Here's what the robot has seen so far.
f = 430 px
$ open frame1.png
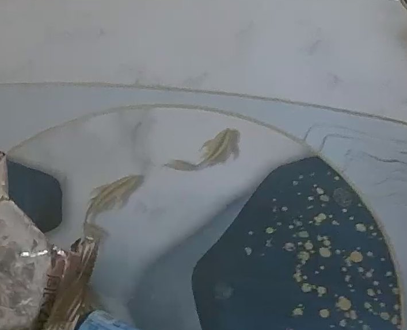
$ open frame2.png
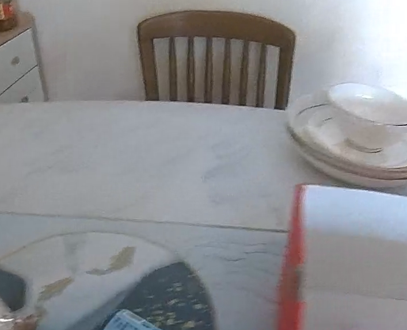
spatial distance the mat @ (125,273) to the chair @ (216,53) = 39.0 inches
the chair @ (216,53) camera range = 49.7 inches
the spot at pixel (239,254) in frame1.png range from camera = 8.0 inches
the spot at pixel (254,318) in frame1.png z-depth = 7.0 inches
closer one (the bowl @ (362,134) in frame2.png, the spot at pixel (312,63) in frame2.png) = the bowl @ (362,134) in frame2.png
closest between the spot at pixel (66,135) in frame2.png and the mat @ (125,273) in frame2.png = the mat @ (125,273) in frame2.png
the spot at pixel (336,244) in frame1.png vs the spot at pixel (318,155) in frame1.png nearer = the spot at pixel (336,244) in frame1.png
